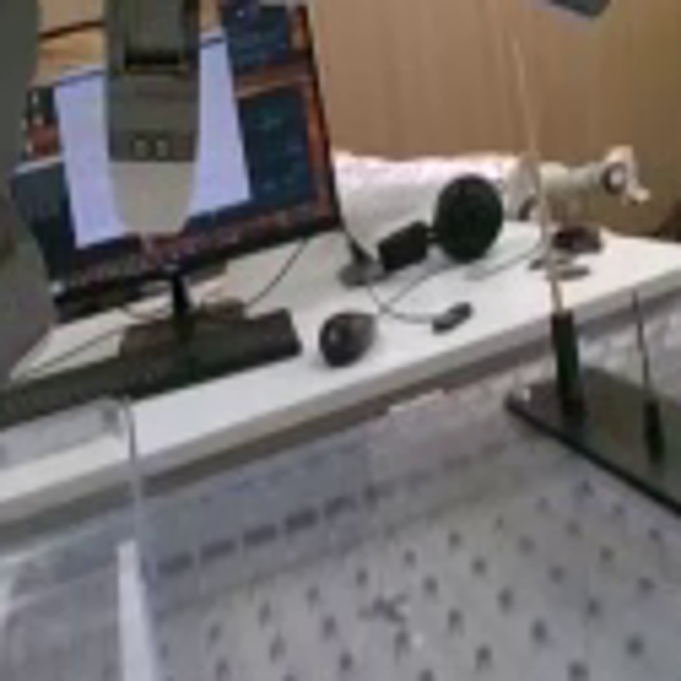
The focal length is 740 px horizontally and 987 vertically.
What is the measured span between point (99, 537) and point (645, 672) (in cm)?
28.6

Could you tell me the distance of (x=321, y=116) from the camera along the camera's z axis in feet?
3.688

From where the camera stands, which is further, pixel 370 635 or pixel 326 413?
pixel 326 413

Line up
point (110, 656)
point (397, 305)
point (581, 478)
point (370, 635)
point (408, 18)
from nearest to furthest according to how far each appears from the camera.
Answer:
point (110, 656) → point (370, 635) → point (581, 478) → point (397, 305) → point (408, 18)

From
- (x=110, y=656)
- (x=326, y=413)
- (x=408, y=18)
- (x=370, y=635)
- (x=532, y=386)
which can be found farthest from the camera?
(x=408, y=18)

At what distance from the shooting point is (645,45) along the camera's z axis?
3.079 metres

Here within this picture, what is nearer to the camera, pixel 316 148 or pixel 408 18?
pixel 316 148

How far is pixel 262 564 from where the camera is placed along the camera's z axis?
1.285 ft

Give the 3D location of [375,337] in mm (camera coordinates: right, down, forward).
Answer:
(41, -4, 936)

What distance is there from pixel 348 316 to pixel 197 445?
0.231 metres

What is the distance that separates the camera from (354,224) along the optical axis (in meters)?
1.221

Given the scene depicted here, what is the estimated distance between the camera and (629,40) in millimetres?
3051

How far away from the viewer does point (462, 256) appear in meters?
1.172

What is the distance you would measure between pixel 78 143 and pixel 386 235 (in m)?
0.514

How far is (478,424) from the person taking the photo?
49.4cm

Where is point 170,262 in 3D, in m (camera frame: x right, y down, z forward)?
(-0.257, -0.089, 1.094)

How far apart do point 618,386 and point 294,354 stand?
51.2cm

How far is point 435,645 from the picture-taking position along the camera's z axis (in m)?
0.315

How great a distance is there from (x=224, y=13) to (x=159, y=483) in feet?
1.927

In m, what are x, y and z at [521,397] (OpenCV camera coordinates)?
(0.114, 0.026, 0.497)

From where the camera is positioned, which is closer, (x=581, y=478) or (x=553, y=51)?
(x=581, y=478)

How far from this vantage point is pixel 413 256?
1169 millimetres

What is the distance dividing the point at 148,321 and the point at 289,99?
359 mm
